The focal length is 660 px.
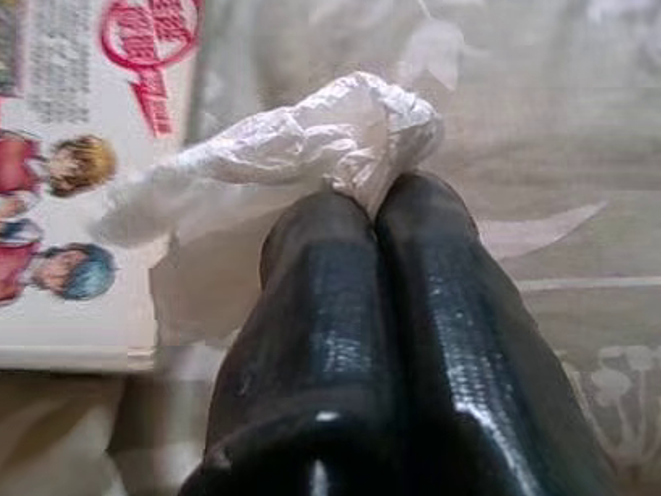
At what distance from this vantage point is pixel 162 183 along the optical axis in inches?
4.29

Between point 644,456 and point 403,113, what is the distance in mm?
138

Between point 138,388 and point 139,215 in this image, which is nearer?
point 139,215

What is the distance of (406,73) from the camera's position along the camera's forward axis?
0.740ft

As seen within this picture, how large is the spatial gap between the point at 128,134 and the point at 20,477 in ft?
0.36

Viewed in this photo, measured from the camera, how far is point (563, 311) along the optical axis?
0.19 meters

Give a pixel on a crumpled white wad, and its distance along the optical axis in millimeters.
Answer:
(314, 149), 97 millimeters

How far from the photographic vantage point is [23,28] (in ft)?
0.76

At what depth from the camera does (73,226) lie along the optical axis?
0.20 meters

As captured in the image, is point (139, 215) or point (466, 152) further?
point (466, 152)

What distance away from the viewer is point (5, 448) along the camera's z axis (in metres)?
0.20

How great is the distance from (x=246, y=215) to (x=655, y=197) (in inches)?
5.94

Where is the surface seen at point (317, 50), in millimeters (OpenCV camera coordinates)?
(-5, -70, 233)

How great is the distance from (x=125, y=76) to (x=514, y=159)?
0.13m

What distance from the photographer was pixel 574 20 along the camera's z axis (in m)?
0.23

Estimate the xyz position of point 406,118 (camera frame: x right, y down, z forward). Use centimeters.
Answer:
(1.2, -2.0, 9.9)

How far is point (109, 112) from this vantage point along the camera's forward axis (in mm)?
215

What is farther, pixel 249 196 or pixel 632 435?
pixel 632 435
